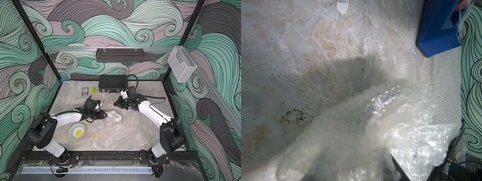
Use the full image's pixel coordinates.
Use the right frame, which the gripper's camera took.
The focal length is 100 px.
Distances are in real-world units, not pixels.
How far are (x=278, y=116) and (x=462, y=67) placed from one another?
2.405 ft

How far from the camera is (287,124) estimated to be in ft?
0.32

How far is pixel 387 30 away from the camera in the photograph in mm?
187

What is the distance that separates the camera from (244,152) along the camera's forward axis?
79 millimetres

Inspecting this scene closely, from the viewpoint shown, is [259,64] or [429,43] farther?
[429,43]

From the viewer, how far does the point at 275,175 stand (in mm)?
92

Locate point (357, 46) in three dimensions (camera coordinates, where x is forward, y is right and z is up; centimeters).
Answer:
(14.8, -0.6, 6.0)

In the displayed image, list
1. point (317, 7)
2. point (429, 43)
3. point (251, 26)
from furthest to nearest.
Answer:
1. point (429, 43)
2. point (317, 7)
3. point (251, 26)

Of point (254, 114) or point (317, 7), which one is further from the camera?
point (317, 7)

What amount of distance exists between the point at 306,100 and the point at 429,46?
0.27 metres

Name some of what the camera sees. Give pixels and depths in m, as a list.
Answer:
- blue box (438,28): 0.226 m

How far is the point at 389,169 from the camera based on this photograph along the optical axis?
69 millimetres

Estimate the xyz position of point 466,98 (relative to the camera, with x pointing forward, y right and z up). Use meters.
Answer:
(0.551, 0.524, -0.040)

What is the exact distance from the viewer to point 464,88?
0.55m

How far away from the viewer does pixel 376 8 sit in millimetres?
170

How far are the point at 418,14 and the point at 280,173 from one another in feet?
1.17

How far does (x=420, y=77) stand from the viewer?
0.26 metres

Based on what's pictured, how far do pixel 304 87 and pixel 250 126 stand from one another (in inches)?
2.15
